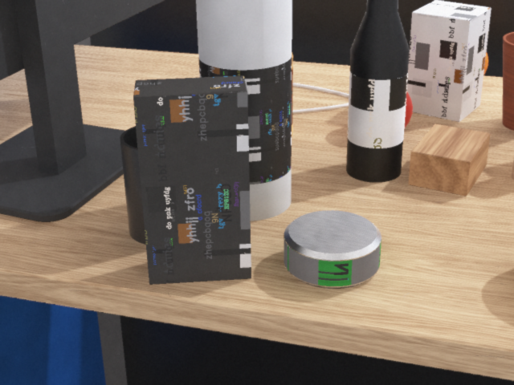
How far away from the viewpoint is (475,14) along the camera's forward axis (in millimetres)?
1008

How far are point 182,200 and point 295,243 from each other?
104 mm

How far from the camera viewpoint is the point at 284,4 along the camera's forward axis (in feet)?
2.439

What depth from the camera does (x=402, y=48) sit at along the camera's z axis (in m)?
0.837

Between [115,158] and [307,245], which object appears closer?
[307,245]

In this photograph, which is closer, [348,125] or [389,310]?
[389,310]

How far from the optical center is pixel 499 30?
130.0 centimetres

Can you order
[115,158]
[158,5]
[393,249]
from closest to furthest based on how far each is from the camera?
[393,249]
[115,158]
[158,5]

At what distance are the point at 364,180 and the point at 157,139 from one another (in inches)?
12.05

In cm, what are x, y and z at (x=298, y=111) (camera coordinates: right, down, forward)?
(5.3, -10.5, 107.3)

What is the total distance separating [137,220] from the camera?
30.51 inches

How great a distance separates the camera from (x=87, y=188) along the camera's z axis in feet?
2.849

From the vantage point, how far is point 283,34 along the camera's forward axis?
29.66 inches

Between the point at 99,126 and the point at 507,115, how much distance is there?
19.78 inches

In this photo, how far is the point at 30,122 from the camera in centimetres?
106.3

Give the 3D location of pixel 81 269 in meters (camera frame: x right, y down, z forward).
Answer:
(-0.156, 0.069, 0.744)

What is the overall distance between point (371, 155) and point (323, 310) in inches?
9.79
